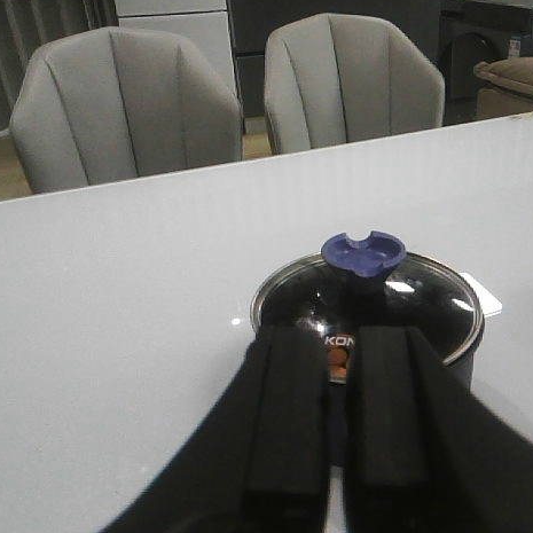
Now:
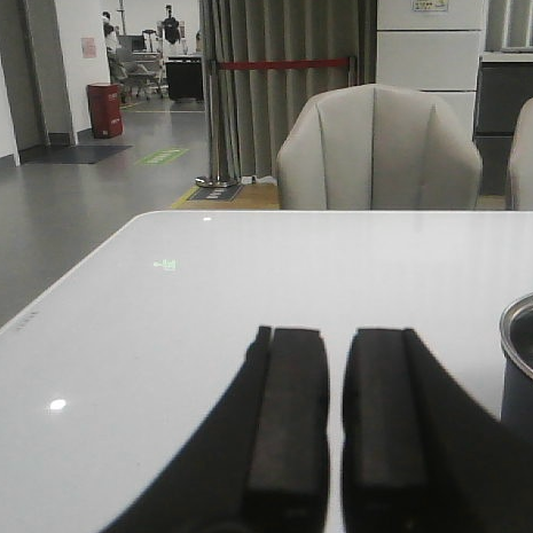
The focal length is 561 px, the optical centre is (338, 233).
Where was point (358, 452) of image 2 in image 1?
on the gripper
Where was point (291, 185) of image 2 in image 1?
[34, 153]
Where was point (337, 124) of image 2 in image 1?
[74, 77]
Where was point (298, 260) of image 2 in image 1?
[55, 257]
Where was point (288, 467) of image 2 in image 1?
on the gripper
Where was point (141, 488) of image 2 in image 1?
out of view
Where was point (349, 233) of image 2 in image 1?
[108, 212]
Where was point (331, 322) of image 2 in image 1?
[102, 324]
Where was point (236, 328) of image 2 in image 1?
out of view
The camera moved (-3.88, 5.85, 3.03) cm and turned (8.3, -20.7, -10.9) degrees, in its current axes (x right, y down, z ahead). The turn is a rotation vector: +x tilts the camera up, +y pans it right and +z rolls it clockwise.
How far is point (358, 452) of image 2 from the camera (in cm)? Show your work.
Same point in image 1: it moves with the camera, so can't triangulate
Estimated depth ~ 8.6 cm
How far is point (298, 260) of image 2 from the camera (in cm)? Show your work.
Same point in image 1: (55, 257)
Lens distortion: small
Without the rotation = (55, 257) rotated by (-8.3, 20.7, 10.9) degrees = (269, 302)
Shift in y = 302 - 260 = 42 px
Pixels from centre = 302 - 233 = 69 px
Depth = (focal length * move down - pixels from centre * move ahead) / shift = (561 * 5.85 - 69 * 3.03) / 42 = (3281.85 - 209.07) / 42 = 3072.78 / 42 = 73.2 cm
